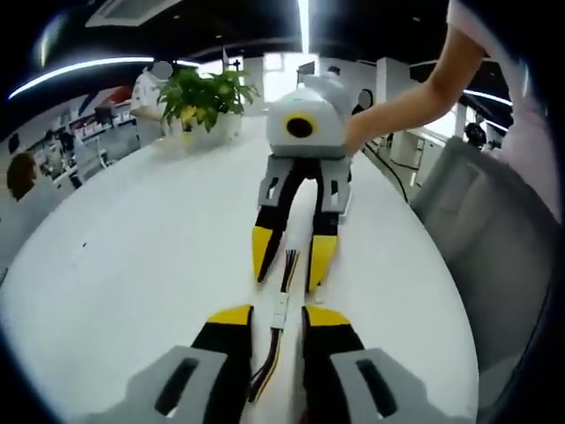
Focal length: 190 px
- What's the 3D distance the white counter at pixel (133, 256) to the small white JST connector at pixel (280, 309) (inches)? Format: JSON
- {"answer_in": 8.2}
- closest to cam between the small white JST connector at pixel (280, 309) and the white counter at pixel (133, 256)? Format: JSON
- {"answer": "small white JST connector"}
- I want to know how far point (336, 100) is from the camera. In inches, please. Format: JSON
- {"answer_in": 5.4}
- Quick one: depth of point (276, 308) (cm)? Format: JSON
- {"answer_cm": 15.0}
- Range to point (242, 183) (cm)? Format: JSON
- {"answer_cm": 36.1}
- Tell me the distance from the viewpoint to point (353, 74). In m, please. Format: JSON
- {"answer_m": 3.899}
